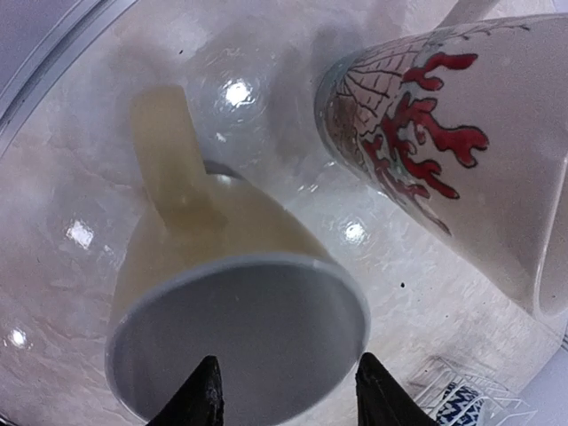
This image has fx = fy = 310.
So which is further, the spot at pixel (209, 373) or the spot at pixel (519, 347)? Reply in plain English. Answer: The spot at pixel (519, 347) is further away.
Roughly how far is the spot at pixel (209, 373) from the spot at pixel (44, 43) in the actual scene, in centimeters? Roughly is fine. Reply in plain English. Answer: Close to 17 cm.
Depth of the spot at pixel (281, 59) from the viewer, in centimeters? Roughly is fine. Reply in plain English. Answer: Around 15 cm.
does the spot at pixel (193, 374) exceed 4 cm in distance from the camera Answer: yes
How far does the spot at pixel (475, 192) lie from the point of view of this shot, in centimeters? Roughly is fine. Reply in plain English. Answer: 6 cm from the camera.
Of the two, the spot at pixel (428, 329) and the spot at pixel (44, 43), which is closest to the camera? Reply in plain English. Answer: The spot at pixel (44, 43) is closer to the camera.
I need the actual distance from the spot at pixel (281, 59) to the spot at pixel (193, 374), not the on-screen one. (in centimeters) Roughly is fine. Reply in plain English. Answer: Somewhere around 15 cm.
